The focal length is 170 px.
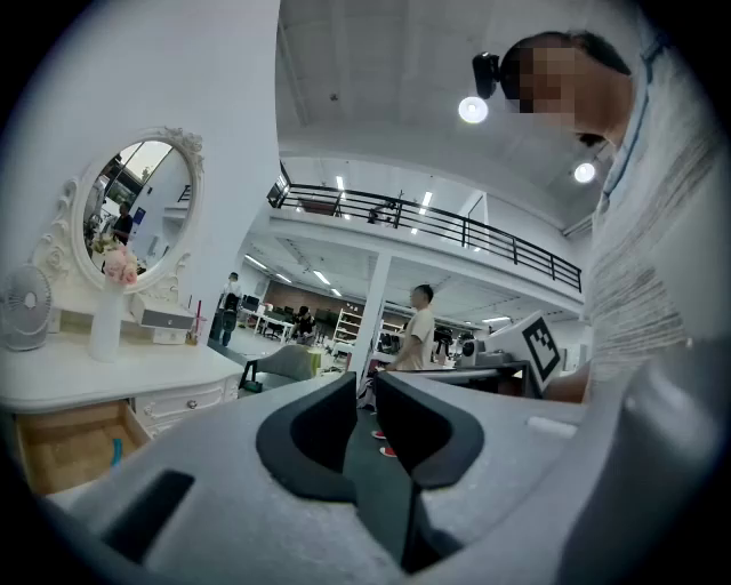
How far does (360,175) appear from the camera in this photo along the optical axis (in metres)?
3.94

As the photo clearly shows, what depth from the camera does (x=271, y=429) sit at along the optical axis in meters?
0.05

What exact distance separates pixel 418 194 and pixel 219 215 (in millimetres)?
4468

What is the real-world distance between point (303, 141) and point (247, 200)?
390.4 centimetres

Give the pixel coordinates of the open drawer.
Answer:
(69,440)

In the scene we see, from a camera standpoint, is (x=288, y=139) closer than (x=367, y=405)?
No

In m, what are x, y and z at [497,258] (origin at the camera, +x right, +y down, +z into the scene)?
(2.530, -0.585, 2.842)

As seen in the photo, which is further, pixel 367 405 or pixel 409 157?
pixel 409 157

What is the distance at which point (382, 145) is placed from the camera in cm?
311.6

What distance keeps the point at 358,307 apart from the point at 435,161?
4.59 m

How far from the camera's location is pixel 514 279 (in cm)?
284.3

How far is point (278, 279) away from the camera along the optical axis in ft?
17.57

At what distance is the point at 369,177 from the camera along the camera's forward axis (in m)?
3.94

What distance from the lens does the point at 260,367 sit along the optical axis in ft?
3.84

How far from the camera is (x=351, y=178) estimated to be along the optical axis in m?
4.00

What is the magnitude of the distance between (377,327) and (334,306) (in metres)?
3.18

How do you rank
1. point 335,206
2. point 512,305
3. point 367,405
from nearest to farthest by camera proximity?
point 367,405
point 335,206
point 512,305

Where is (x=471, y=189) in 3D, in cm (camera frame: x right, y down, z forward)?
(267.0, -254.9, 364.2)
